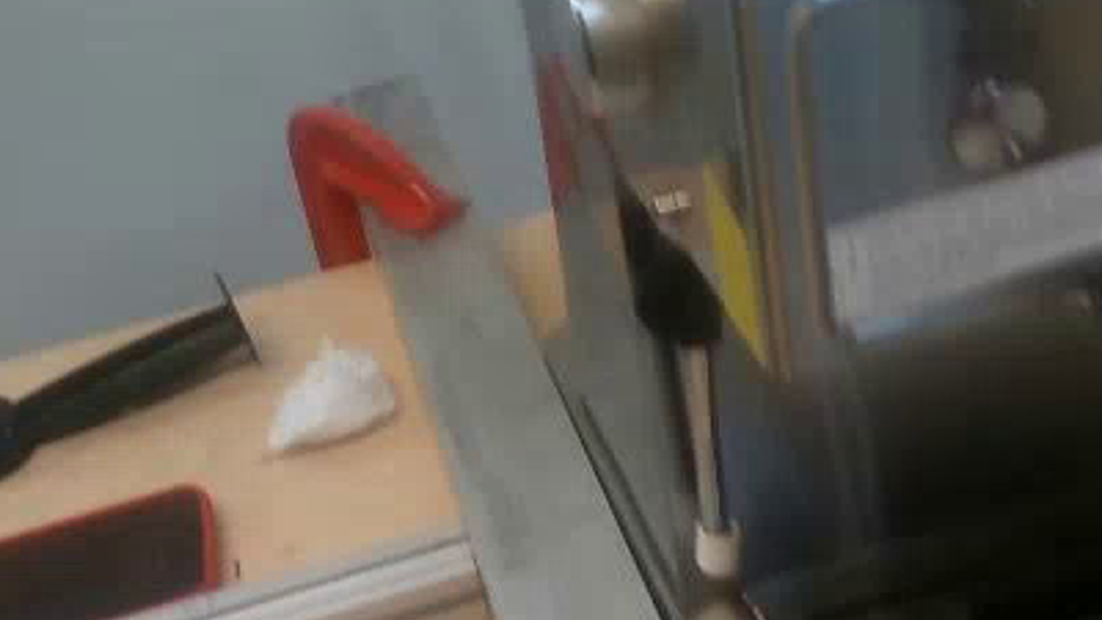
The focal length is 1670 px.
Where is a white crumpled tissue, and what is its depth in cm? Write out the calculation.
Location: (329, 395)
Edge pixels: (273, 412), (387, 372)
Size in the image = sqrt((387 - 273)^2 + (412 - 372)^2) = 121 px
True size: about 5.4 cm
Distance = focal length * true size / size in the image = 1670 * 5.4 / 121 = 74.5 cm
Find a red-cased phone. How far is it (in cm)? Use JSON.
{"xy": [37, 585], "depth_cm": 66.7}
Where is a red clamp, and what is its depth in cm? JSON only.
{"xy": [354, 180], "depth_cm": 79.1}
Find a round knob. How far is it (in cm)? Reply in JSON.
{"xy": [626, 23], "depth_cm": 38.8}
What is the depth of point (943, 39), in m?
0.32
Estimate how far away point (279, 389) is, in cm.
77.0
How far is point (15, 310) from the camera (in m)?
1.09
